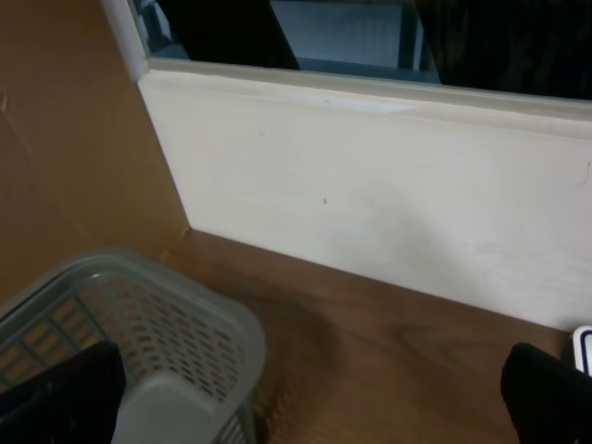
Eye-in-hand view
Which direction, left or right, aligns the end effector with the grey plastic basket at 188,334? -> left
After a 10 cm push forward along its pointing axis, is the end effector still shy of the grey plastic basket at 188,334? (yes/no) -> yes
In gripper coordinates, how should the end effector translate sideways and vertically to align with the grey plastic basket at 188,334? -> left 15.4 cm; down 27.6 cm
